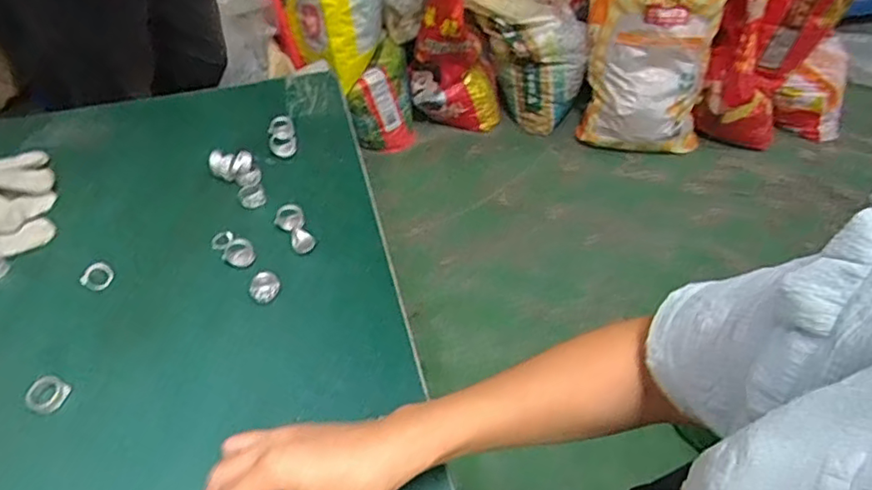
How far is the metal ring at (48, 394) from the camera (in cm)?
46.1
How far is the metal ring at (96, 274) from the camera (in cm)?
54.0
